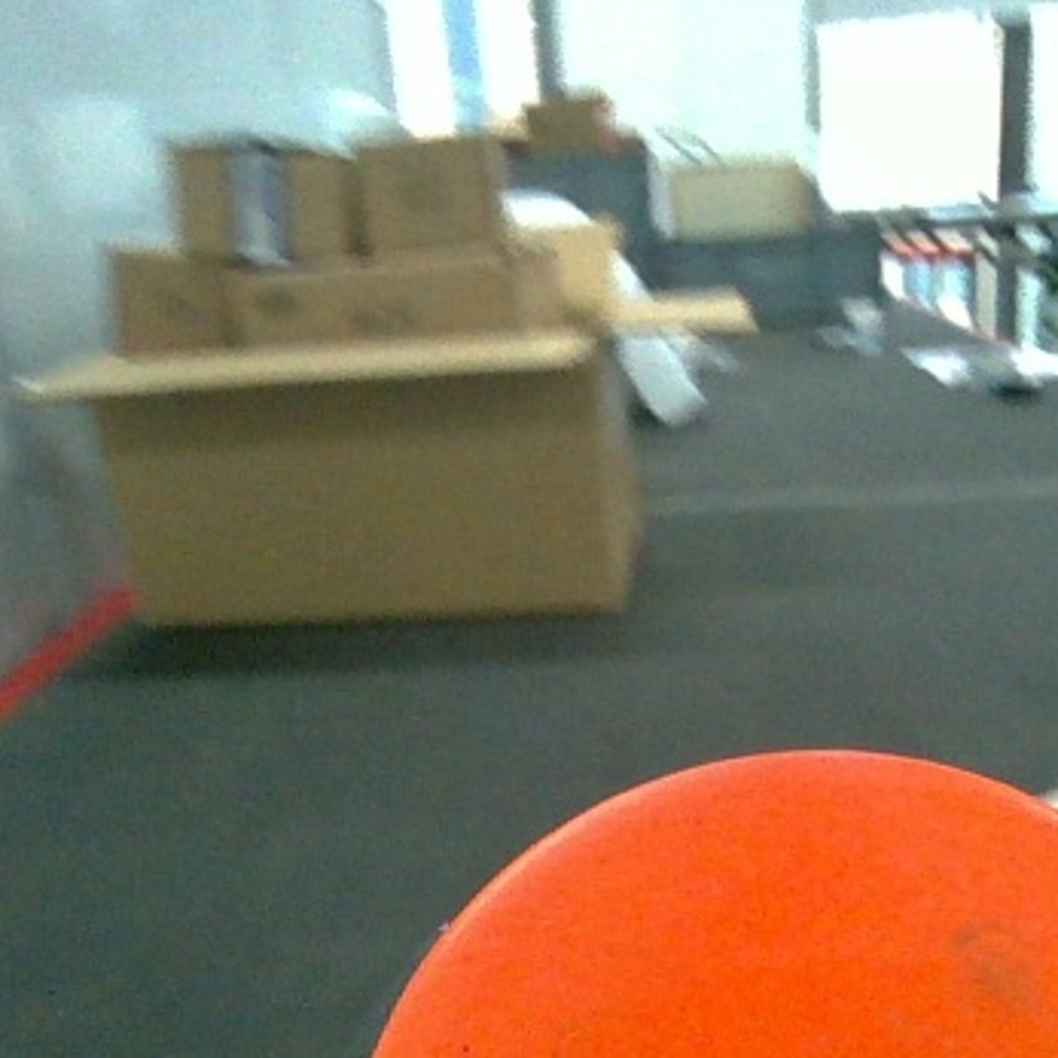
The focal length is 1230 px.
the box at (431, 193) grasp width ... 84 millimeters
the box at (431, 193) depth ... 1044 millimeters
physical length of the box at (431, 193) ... 123 millimeters
